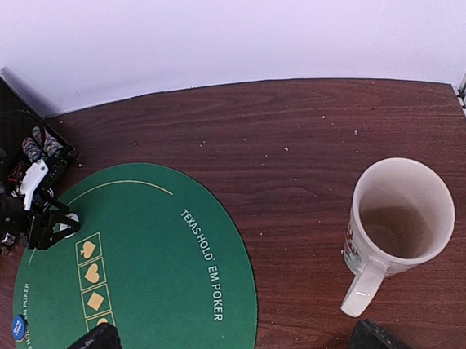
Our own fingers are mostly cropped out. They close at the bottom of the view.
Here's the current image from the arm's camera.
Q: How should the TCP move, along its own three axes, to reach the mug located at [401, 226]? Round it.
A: right 19 centimetres, down 5 centimetres, forward 17 centimetres
